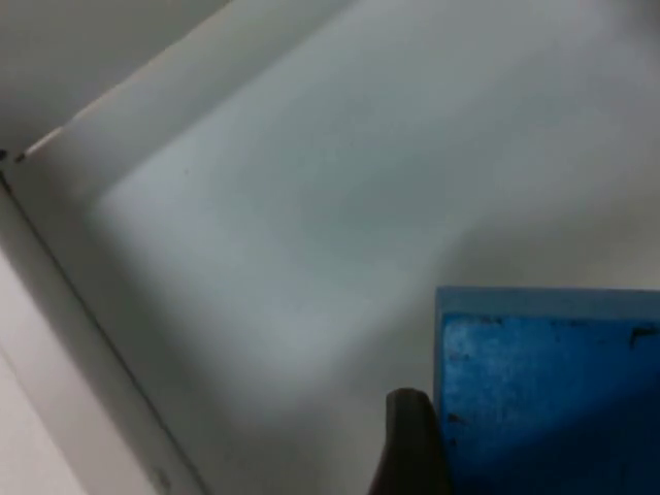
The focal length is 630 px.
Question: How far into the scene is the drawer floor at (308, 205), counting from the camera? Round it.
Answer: 0.20 metres

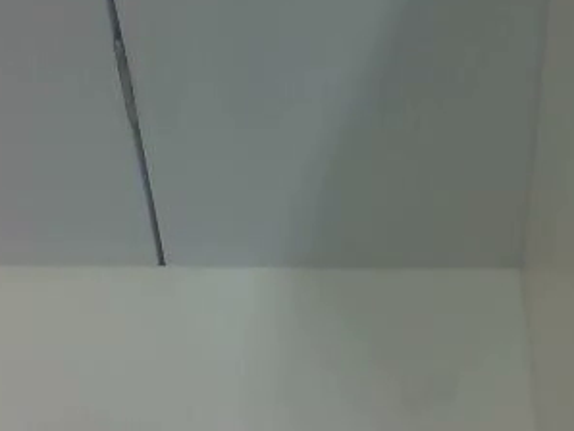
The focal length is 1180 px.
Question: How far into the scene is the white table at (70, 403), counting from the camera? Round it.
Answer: 0.58 metres

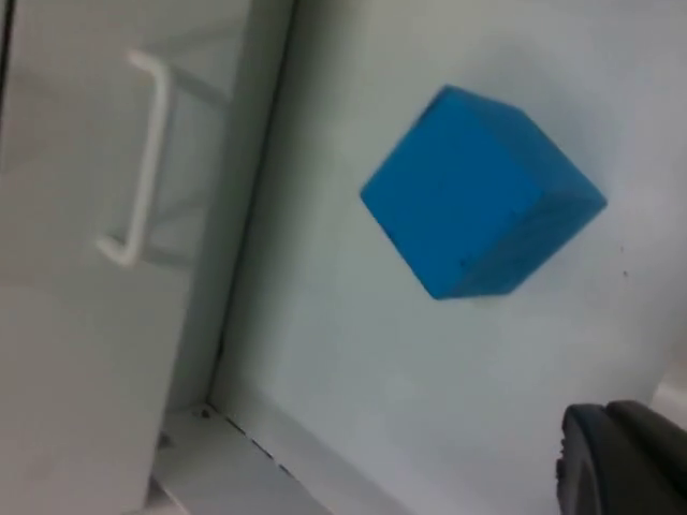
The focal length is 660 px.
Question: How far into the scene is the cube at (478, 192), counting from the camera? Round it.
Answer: 0.19 metres

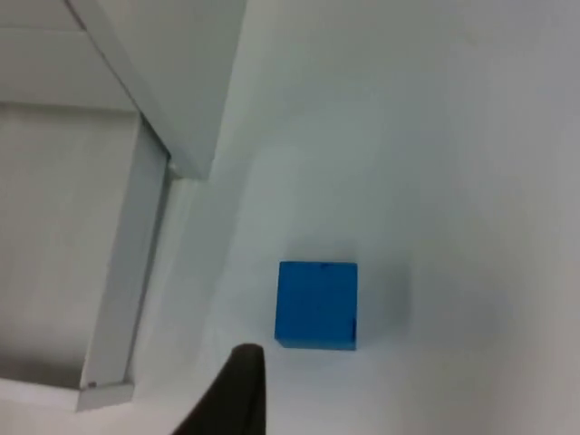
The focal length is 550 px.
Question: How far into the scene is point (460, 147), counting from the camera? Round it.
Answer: 0.43 metres

